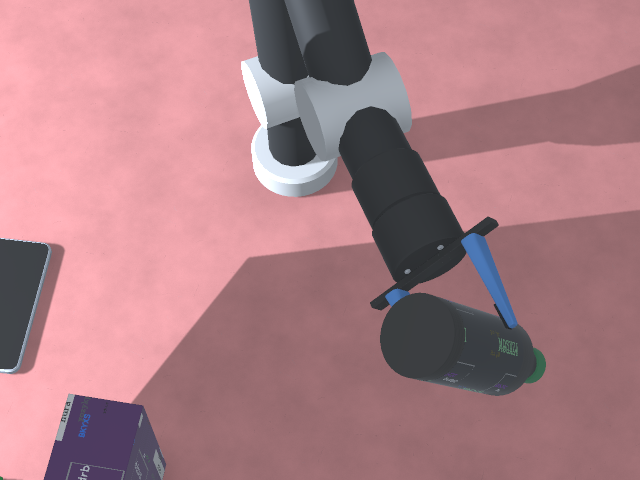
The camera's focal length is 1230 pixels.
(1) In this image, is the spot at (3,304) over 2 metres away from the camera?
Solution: no
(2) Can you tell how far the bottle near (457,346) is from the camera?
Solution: about 0.9 metres
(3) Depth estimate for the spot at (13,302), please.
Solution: about 1.3 metres
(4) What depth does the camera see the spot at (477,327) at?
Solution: about 0.9 metres
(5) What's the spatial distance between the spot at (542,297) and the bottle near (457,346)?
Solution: about 0.5 metres
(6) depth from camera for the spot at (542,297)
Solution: about 1.3 metres
